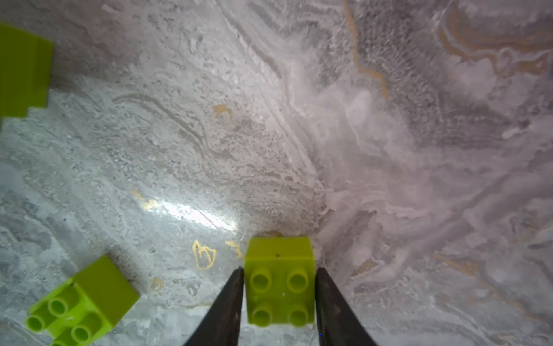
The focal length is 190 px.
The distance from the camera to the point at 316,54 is 9.1cm.
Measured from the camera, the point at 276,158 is 9.9cm away.
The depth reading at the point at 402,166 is 9.7cm.
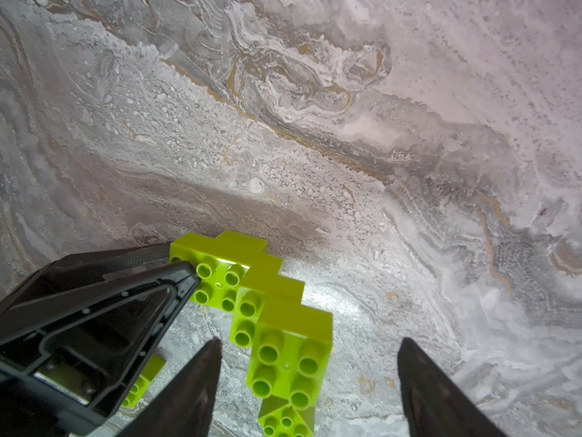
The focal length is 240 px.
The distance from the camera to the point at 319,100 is 15.2cm.
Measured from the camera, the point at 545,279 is 15.5cm away.
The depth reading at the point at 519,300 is 16.1cm.
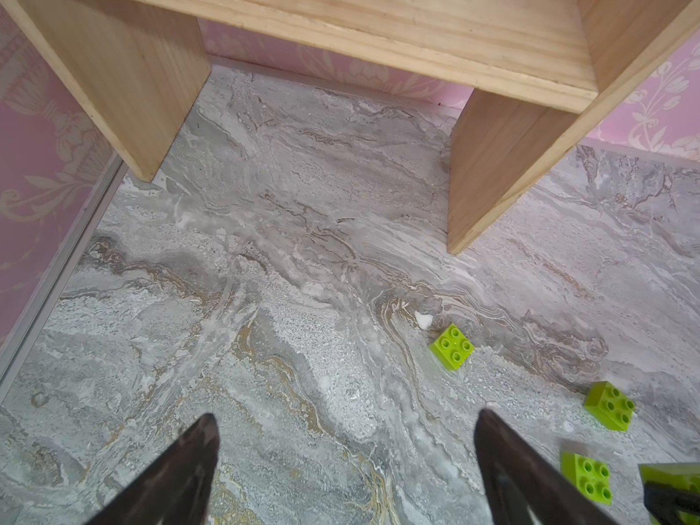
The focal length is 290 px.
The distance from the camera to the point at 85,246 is 31.7cm.
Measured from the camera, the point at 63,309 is 29.1cm away.
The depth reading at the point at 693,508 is 17.4cm.
